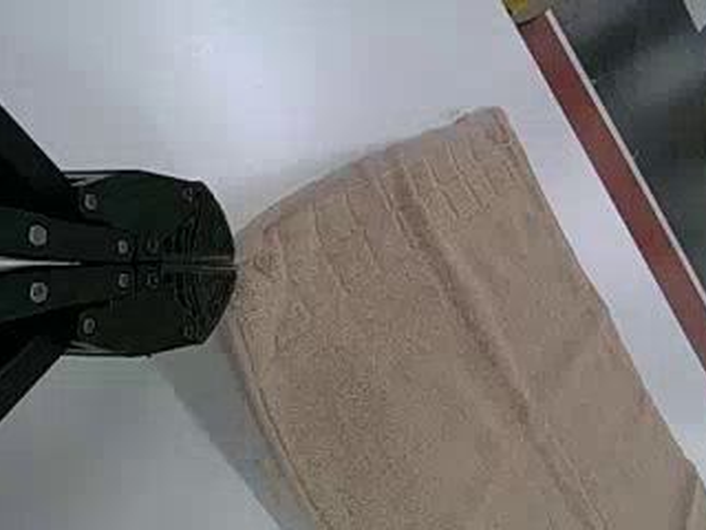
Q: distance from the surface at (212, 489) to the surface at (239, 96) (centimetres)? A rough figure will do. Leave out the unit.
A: 21
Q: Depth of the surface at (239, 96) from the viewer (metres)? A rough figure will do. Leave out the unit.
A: 0.29
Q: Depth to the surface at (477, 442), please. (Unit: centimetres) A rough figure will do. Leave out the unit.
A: 31
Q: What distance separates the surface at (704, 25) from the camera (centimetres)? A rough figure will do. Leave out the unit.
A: 537
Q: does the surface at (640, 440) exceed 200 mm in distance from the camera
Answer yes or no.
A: Yes.
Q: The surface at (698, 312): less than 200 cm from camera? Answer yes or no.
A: No.
